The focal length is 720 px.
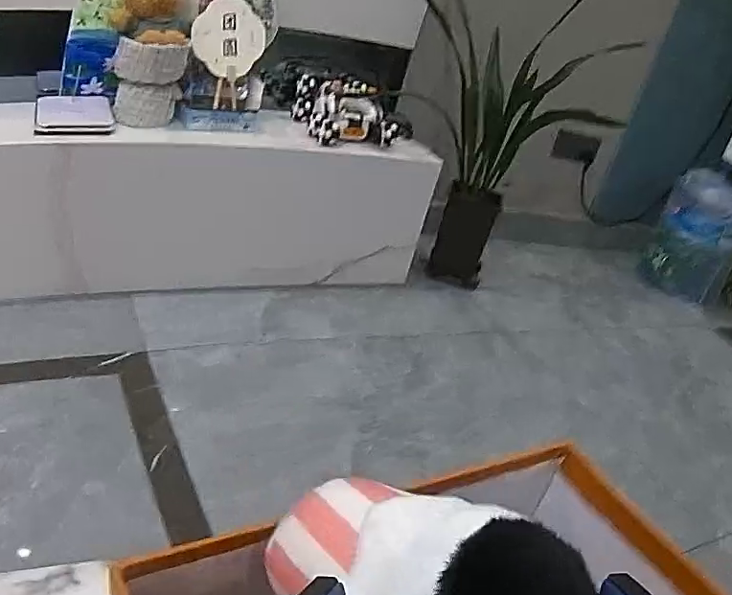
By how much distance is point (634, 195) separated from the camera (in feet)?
7.12

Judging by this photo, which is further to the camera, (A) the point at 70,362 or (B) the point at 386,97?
(B) the point at 386,97

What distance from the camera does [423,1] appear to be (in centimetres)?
154.8

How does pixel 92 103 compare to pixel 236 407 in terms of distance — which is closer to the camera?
pixel 236 407

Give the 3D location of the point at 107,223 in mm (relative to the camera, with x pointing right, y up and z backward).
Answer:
(-470, 146, -1242)

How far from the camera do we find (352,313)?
1.46m

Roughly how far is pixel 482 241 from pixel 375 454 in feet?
2.40

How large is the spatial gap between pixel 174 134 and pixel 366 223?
44.5 cm

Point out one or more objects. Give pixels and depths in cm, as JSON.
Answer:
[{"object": "orange-rimmed container", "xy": [609, 507], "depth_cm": 29.2}, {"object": "potted plant", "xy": [474, 166], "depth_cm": 163.6}, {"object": "grey tiled floor", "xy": [378, 377], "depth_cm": 127.6}, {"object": "white TV bench", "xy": [43, 214], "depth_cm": 117.6}]

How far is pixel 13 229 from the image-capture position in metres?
1.16

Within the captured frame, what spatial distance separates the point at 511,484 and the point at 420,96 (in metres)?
1.49

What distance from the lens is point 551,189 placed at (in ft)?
6.64

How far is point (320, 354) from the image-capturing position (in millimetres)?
1299

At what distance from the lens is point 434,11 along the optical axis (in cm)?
150.5

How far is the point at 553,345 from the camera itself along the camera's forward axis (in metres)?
1.55

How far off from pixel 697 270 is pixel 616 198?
1.188ft

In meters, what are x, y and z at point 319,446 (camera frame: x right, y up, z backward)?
(-0.073, -0.224, -1.074)

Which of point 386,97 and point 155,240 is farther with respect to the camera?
point 386,97
